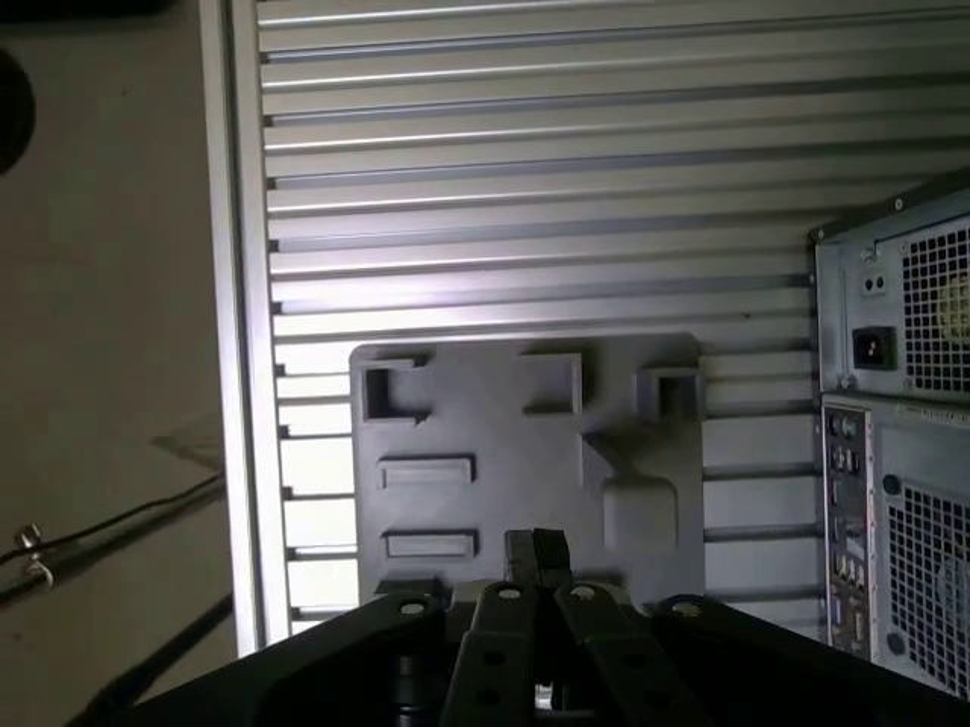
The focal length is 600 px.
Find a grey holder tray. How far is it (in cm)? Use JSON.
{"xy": [500, 456], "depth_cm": 37.1}
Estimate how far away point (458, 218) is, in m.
0.37
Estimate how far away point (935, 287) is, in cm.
28.1
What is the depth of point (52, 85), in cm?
116.2
